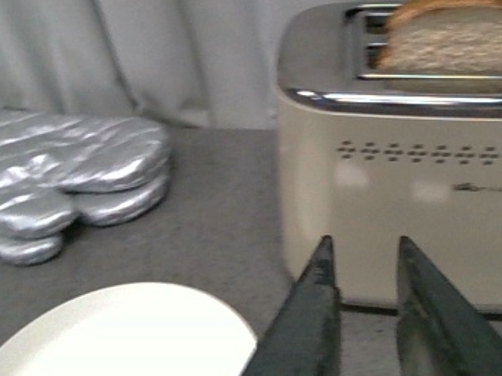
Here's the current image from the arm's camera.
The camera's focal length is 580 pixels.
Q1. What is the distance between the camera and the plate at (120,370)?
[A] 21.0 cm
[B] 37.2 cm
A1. [B] 37.2 cm

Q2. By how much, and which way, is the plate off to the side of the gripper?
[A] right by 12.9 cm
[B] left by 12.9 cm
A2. [B] left by 12.9 cm

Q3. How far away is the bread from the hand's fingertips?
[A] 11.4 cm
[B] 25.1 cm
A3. [B] 25.1 cm

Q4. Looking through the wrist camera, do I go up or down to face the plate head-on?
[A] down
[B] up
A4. [A] down

